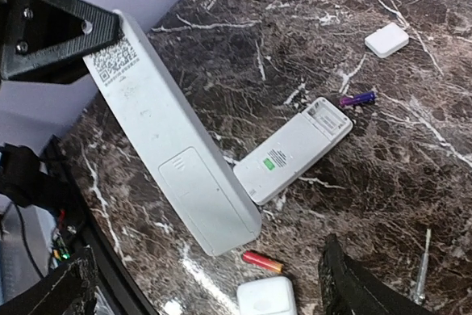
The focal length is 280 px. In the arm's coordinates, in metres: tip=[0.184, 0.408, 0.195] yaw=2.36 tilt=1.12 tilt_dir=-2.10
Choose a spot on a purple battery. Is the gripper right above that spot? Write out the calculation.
Purple battery: pixel (369, 97)
Spot straight below the gripper: (296, 277)
Gap right in the picture ~ 0.115 m
Gap up in the picture ~ 0.171 m
Picture right, in the arm's axes = (cos(yaw), sin(yaw)) = (cos(2.36), sin(2.36)) = (-0.710, 0.704)
Picture up, in the arm's axes = (-sin(yaw), cos(yaw)) = (-0.704, -0.710)
Move = gap right * picture right + gap up * picture up = 0.115 * (-0.710, 0.704) + 0.171 * (-0.704, -0.710) = (-0.202, -0.040) m
Goal = tip + move = (0.184, 0.408) + (-0.202, -0.040) = (-0.018, 0.368) m
Distance to move = sqrt((-0.202)**2 + (-0.040)**2) = 0.206 m
Lined up (within 0.02 m)? 0.206 >= 0.02, so no
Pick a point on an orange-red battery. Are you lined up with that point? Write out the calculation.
Orange-red battery: pixel (250, 257)
Spot straight below the gripper: (296, 277)
Gap right in the picture ~ -0.044 m
Gap up in the picture ~ 0.026 m
Picture right, in the arm's axes = (cos(yaw), sin(yaw)) = (cos(2.36), sin(2.36)) = (-0.710, 0.704)
Picture up, in the arm's axes = (-sin(yaw), cos(yaw)) = (-0.704, -0.710)
Move = gap right * picture right + gap up * picture up = -0.044 * (-0.710, 0.704) + 0.026 * (-0.704, -0.710) = (0.013, -0.049) m
Goal = tip + move = (0.184, 0.408) + (0.013, -0.049) = (0.197, 0.359) m
Distance to move = sqrt(0.013**2 + (-0.049)**2) = 0.051 m
Lined up (within 0.02 m)? 0.051 >= 0.02, so no
